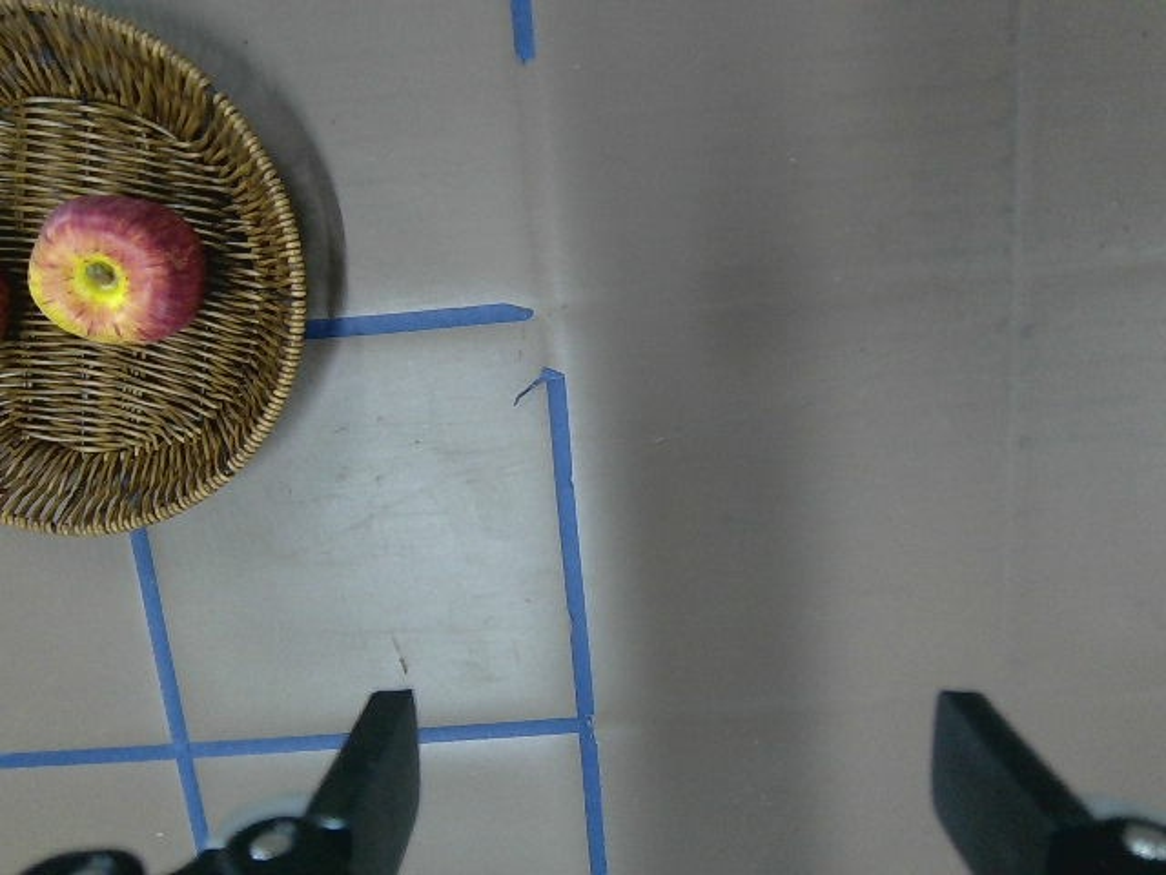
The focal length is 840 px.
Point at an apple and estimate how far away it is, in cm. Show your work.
Position in the image: (119, 263)
Edges: (108, 341), (126, 198)
Apparent size = √((126 − 108)² + (341 − 198)²) = 144 px
Real size ≈ 6.4 cm
Distance = focal length × real size / apparent size = 840 × 6.4 / 144 = 37.3 cm
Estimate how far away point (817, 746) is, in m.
0.483
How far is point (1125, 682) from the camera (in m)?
0.471
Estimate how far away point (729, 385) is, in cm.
44.3
